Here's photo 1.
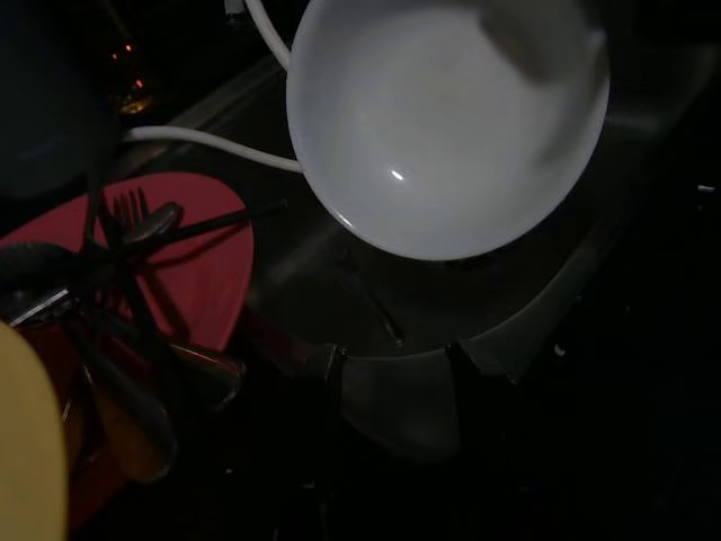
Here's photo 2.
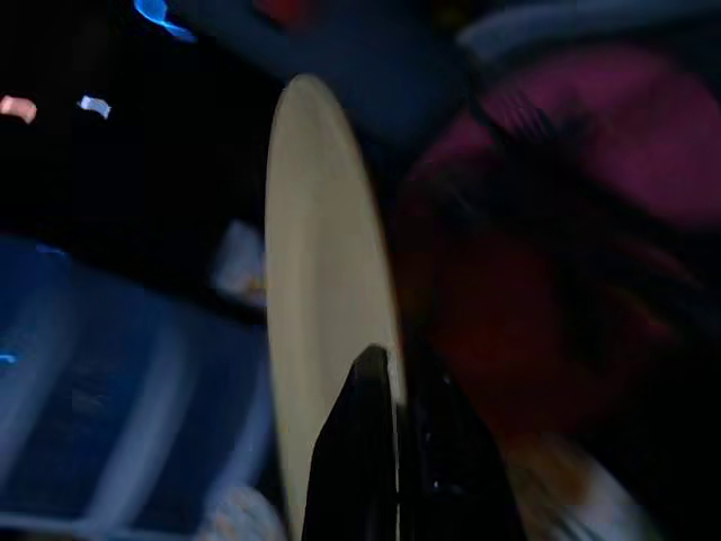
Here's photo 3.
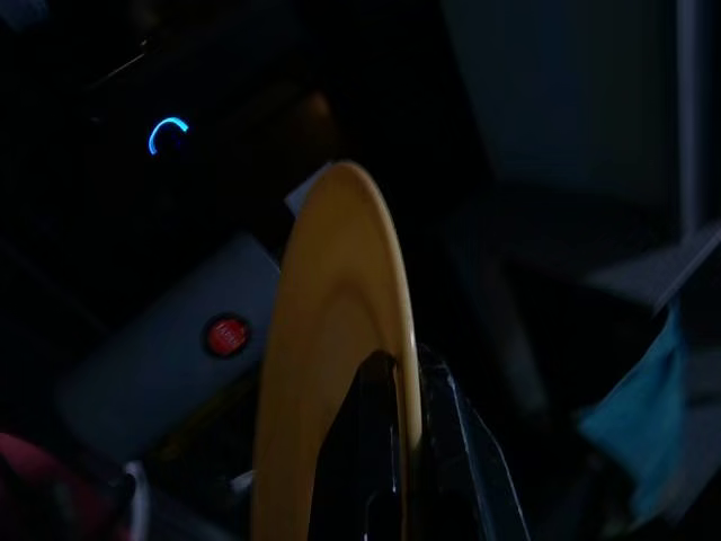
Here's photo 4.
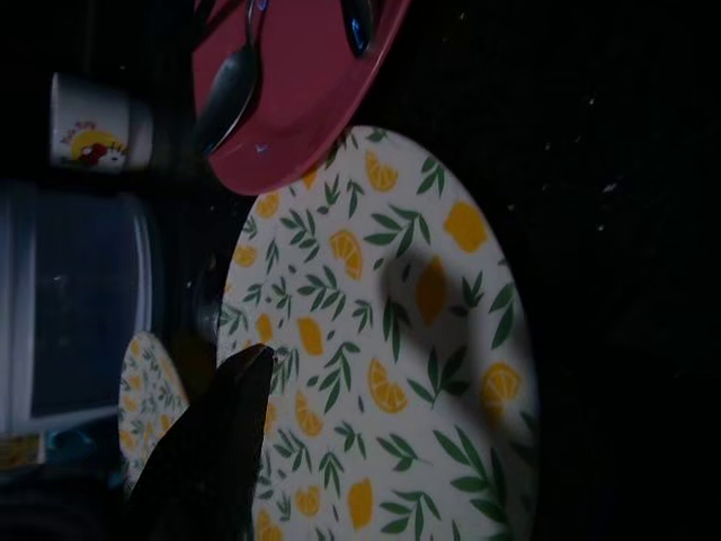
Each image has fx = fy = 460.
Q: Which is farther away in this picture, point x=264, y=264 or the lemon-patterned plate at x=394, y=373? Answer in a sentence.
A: Point x=264, y=264 sits farther back.
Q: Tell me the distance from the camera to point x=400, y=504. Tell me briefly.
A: Roughly 15 centimeters from the viewpoint.
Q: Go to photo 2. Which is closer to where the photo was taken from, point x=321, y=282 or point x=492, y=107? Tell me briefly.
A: Point x=321, y=282, I think.
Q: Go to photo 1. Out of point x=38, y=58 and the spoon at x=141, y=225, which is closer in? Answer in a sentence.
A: The spoon at x=141, y=225 is closest.
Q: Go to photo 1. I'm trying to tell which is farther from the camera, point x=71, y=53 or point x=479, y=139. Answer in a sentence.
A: That would be point x=71, y=53.
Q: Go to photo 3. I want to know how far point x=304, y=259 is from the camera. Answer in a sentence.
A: It's about 20 centimeters away.
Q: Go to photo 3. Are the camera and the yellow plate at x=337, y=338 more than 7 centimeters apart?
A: yes
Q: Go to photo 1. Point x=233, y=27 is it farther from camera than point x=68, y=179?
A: yes
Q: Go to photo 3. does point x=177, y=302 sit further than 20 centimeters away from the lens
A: yes
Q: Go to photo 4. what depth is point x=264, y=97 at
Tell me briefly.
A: About 22 centimeters from the camera.
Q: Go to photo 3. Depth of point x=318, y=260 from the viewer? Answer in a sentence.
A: It's 19 centimeters away.
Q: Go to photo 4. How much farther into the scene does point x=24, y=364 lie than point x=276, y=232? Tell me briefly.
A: Estimated 15 centimeters.
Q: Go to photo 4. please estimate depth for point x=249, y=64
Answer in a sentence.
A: It's about 22 centimeters away.
